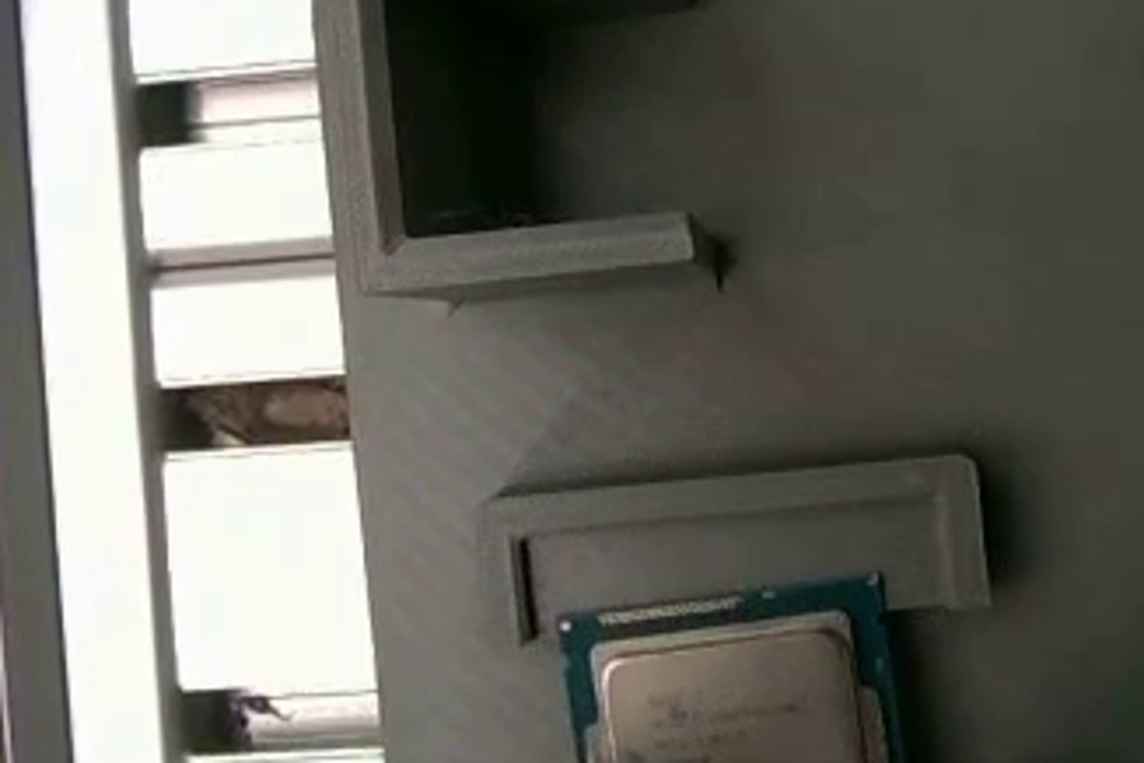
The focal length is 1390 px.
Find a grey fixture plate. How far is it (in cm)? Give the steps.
Position in the image: (624, 544)
Edge pixels: (480, 568), (983, 529)
Size in pixels = sqrt((983 - 480)^2 + (568 - 529)^2) = 505 px
True size: about 5.8 cm
Depth = focal length * true size / size in pixels = 1390 * 5.8 / 505 = 16.0 cm
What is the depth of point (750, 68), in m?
0.170
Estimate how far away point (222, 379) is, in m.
0.182
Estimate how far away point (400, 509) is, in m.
0.172
